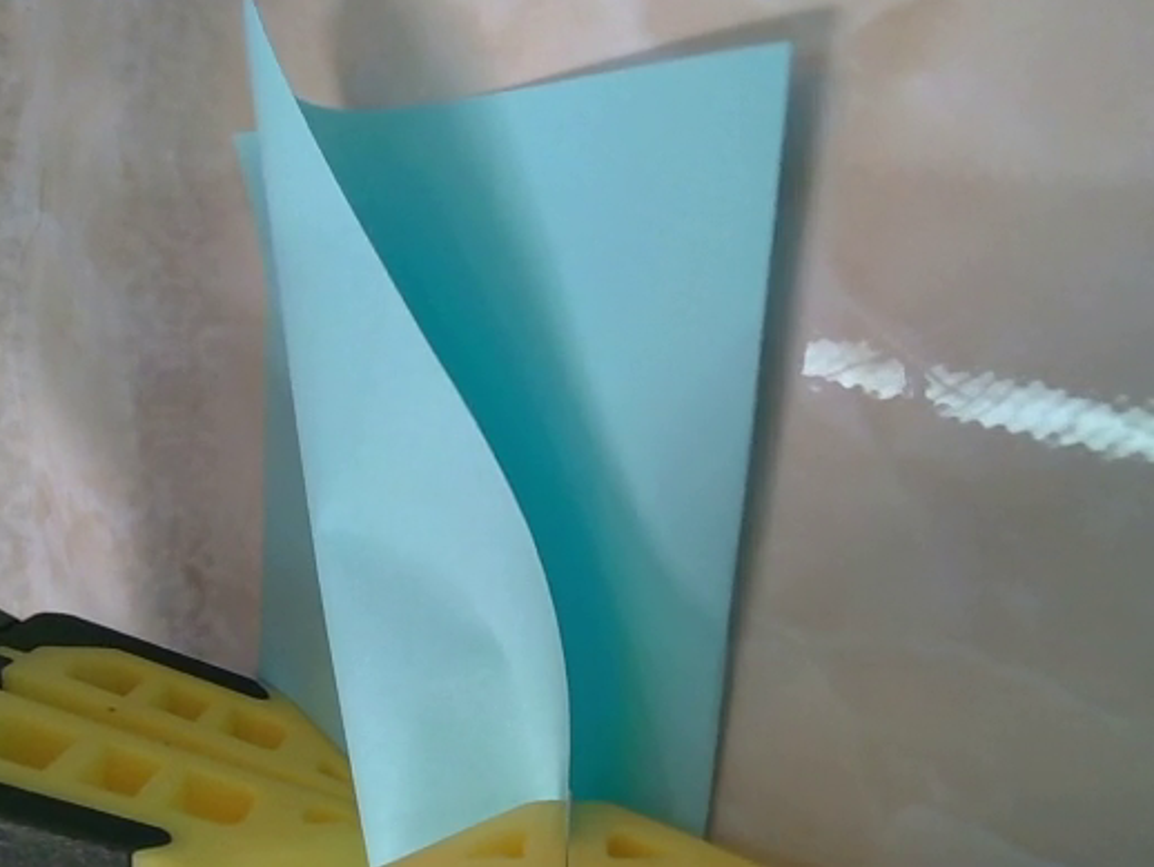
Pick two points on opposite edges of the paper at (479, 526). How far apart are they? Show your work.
Real size ≈ 8.3 cm
Edge pixels: (456, 819), (514, 90)
Size in the image = √((514 - 456)² + (819 - 90)²) = 731 px
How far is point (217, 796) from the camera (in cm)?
11.5
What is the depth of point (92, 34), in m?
0.177
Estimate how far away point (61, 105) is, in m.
0.194
